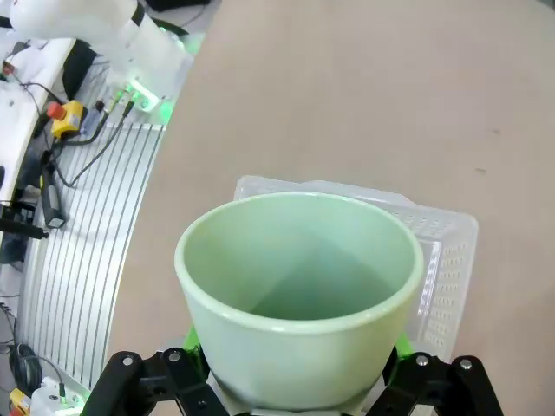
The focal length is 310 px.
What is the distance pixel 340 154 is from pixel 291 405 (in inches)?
11.51

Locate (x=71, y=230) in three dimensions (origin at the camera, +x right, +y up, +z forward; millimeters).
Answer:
(-476, -36, 614)

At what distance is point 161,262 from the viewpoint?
1.219 feet

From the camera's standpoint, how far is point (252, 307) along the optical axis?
0.144 metres

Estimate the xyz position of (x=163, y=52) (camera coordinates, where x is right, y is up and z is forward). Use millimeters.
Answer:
(-219, 310, 516)

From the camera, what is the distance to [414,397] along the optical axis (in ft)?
0.270

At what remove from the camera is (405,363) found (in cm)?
9.4

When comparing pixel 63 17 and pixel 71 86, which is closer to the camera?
pixel 63 17

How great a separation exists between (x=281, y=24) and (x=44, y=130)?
68.8 cm

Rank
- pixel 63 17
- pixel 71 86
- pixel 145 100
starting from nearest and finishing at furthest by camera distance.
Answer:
1. pixel 63 17
2. pixel 145 100
3. pixel 71 86

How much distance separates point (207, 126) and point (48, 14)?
302 mm

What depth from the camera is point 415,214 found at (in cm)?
24.2

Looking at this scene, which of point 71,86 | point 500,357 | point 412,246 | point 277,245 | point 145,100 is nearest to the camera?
point 412,246

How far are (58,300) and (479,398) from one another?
2.580ft

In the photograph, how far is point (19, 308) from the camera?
62.6 cm

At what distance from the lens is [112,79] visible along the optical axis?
0.551 m

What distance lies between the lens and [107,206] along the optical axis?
59.3 centimetres

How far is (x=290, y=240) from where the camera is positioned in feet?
0.452

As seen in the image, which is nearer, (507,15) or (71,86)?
(507,15)

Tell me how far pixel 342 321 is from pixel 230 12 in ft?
1.715

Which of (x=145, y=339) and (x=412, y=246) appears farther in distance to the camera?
(x=145, y=339)

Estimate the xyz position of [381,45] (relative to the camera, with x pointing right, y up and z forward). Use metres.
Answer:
(0.136, 0.224, 0.358)

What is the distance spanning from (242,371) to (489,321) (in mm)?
299
